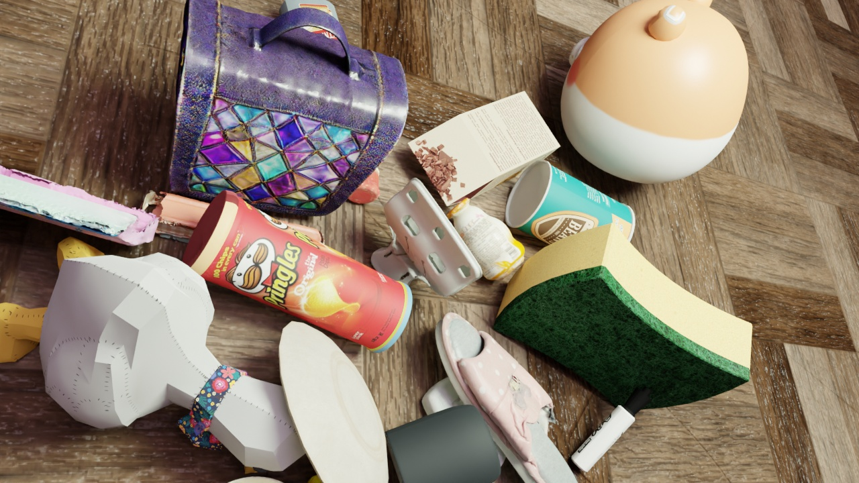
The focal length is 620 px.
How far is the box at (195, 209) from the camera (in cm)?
63.8
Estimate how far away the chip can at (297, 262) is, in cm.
61.1
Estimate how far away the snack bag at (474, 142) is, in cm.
83.3
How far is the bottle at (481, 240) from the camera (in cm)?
78.1
